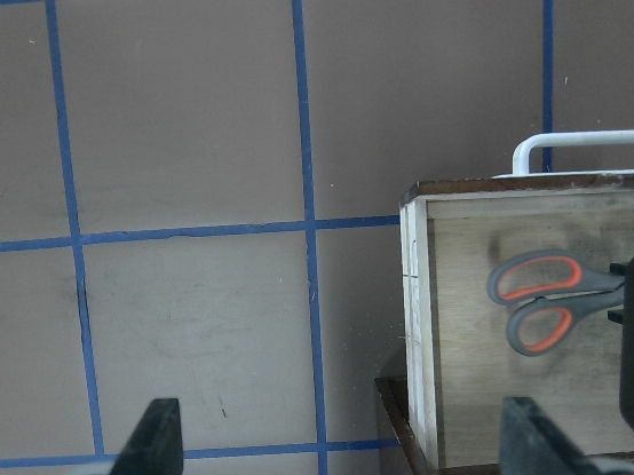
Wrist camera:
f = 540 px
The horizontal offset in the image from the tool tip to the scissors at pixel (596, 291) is 22 centimetres to the right.
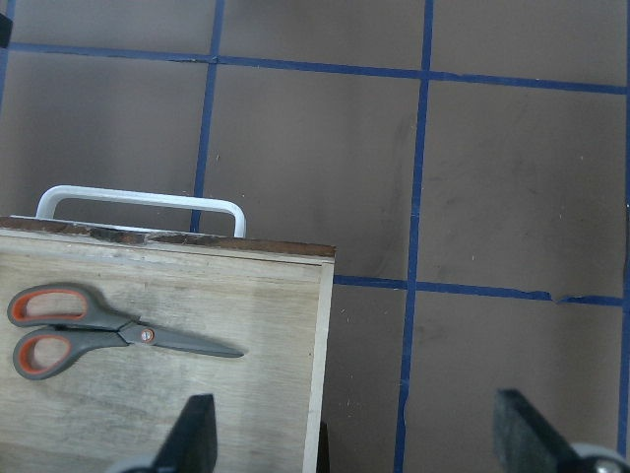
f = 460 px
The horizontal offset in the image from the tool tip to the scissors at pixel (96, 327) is 20 centimetres to the left.
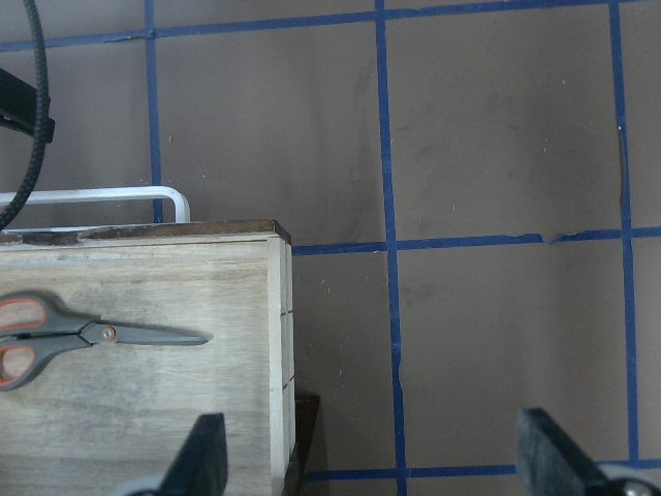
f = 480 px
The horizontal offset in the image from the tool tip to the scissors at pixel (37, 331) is 25 centimetres to the left.
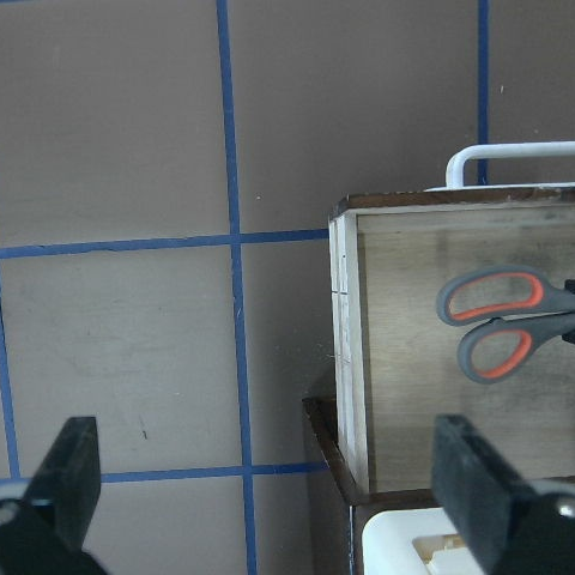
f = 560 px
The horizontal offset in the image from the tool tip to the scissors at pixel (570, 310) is 22 centimetres to the right.
